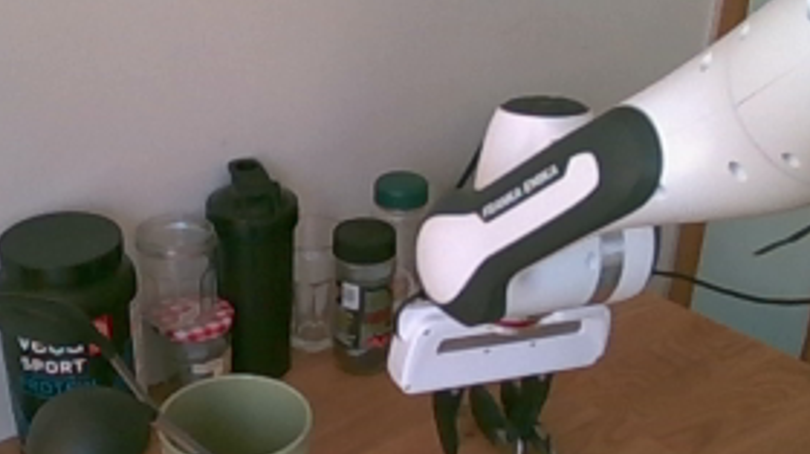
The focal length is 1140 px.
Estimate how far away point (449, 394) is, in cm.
100.5
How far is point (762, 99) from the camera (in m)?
0.574
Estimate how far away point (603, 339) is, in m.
1.009
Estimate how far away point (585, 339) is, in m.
1.007
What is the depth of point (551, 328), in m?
0.991
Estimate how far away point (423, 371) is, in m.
0.972
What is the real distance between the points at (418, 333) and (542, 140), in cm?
19.1
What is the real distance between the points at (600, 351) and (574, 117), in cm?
25.0
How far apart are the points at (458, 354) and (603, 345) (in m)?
0.142
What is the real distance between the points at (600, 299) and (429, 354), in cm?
17.5
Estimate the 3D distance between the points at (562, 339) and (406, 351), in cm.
14.7
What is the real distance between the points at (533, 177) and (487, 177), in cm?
18.6
